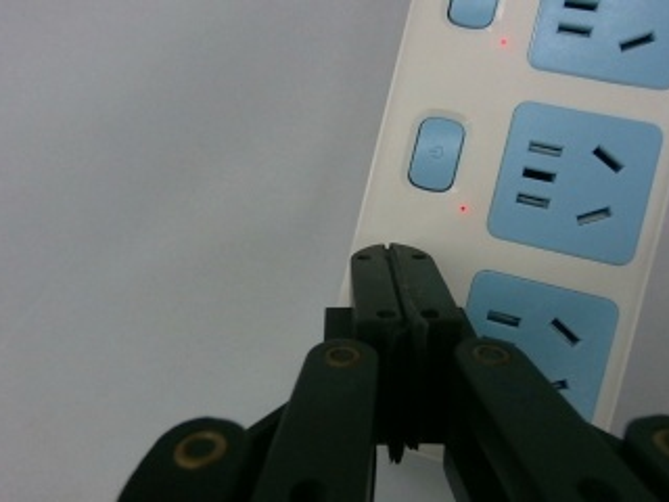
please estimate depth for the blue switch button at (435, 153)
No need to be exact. 0.11 m
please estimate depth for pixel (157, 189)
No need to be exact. 0.16 m
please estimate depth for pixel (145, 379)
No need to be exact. 0.16 m
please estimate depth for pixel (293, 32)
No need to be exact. 0.15 m
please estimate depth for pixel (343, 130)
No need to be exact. 0.15 m
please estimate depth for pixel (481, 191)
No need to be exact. 0.11 m
